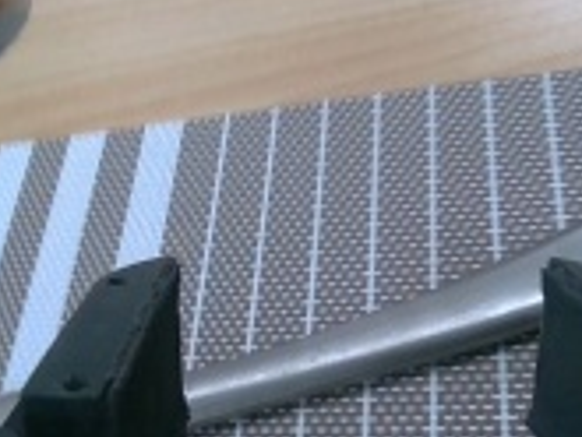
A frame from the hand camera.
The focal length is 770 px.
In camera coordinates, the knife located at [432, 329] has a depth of 0.14 meters.
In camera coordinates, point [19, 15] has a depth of 0.27 meters.
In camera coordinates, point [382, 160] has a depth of 0.18 meters.
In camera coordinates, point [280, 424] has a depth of 0.15 meters.
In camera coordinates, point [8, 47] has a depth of 0.24 meters.
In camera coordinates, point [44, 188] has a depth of 0.20 meters.
